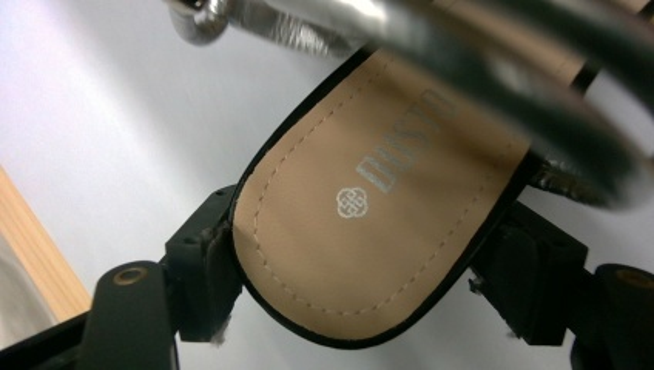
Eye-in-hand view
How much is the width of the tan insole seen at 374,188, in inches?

1.9 inches

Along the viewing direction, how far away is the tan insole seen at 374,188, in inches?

3.0 inches

